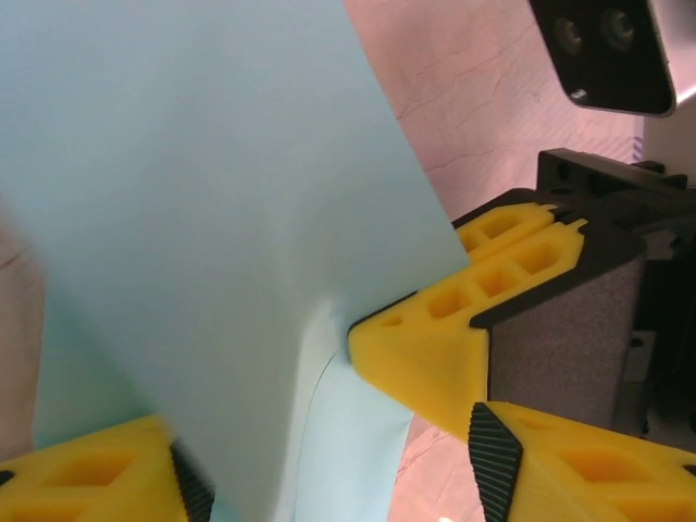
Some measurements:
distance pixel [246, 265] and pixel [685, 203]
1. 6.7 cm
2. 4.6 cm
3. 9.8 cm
3.
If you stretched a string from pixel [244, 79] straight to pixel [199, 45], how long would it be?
1.0 cm
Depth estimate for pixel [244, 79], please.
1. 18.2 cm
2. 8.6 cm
2.
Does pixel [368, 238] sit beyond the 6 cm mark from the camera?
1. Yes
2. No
1.
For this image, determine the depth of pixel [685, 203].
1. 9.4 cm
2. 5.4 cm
1.
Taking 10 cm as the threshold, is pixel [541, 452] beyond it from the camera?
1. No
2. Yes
1.
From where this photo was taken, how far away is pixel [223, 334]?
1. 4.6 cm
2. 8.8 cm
2.
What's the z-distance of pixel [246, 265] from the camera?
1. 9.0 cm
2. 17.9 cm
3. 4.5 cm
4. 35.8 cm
1.
